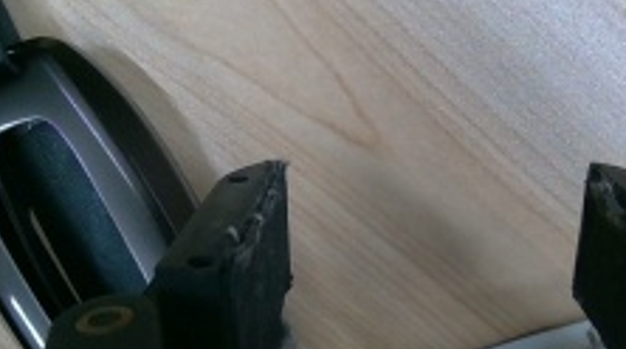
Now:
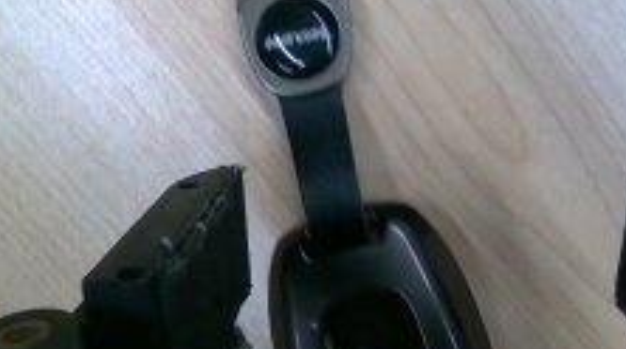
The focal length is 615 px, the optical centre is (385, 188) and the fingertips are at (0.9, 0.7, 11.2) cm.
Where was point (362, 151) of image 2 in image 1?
out of view
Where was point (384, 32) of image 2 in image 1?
out of view
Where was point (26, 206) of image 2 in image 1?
out of view
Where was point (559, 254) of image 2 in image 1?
[250, 79]
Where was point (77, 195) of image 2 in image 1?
out of view
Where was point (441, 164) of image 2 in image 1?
[104, 4]
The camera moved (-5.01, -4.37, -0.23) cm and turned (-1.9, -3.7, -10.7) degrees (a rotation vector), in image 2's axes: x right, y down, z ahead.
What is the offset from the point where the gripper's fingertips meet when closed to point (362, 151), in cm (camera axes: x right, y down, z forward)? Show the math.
Same point in image 1: out of view, so can't triangulate
Depth by eye ≈ 12.5 cm
Right of the camera = (x - centre x) × depth / focal length = (362 - 385) × 12.5 / 615 = -0.5 cm
Down from the camera = (y - centre y) × depth / focal length = (151 - 188) × 12.5 / 615 = -0.8 cm
Offset = (right, down, depth) - fingertips = (-0.5, -0.8, 12.5) - (0.9, 0.7, 11.2) = (-1.4, -1.5, 1.3) cm
Between the fingers? no
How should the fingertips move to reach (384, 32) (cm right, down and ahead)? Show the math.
Same point in image 1: out of view, so can't triangulate
Depth by eye ≈ 12.1 cm
Right of the camera = (x - centre x) × depth / focal length = (384 - 385) × 12.1 / 615 = 0.0 cm
Down from the camera = (y - centre y) × depth / focal length = (32 - 188) × 12.1 / 615 = -3.1 cm
Offset = (right, down, depth) - fingertips = (0.0, -3.1, 12.1) - (0.9, 0.7, 11.2) = (-0.9, -3.8, 0.9) cm
Between the fingers? no
